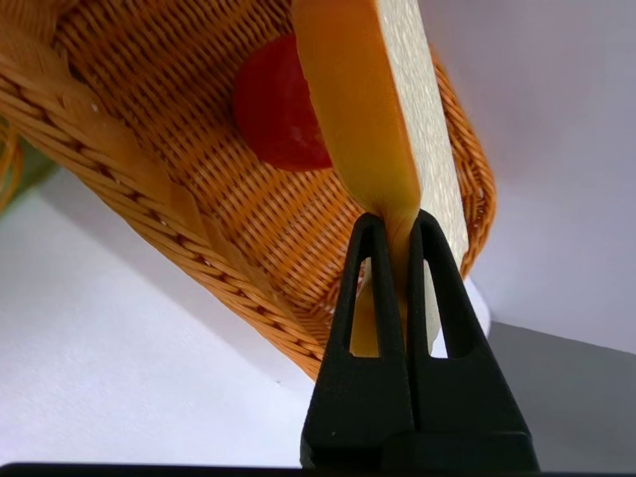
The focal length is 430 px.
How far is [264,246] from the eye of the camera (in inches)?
11.35

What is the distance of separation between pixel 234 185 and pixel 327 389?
0.217 metres

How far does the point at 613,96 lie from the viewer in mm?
226

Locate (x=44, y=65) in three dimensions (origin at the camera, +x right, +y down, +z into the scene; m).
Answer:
(-0.105, -0.067, 0.174)

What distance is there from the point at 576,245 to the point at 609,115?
0.401 feet

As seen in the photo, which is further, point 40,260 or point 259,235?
point 259,235

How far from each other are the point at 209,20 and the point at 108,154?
0.457 ft

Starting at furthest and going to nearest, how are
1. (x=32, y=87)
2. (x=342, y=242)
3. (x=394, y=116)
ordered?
(x=342, y=242) > (x=32, y=87) > (x=394, y=116)

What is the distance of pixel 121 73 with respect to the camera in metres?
0.232

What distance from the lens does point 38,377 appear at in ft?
0.755

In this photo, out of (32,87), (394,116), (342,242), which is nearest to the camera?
(394,116)

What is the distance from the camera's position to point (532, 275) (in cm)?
38.5

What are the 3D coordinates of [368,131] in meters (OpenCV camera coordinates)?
(0.013, -0.026, 0.104)

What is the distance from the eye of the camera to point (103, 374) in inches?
9.77

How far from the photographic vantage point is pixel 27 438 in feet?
0.748

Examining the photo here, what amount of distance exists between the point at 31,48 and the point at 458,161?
24.9cm

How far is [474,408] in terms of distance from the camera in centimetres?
6.7

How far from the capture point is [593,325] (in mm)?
384

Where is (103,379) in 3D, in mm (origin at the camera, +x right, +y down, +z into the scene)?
(-119, 79, 248)

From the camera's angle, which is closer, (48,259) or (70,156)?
(70,156)

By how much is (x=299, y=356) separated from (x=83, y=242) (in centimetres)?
13.1

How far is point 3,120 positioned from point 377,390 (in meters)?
0.184

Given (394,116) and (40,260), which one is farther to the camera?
(40,260)
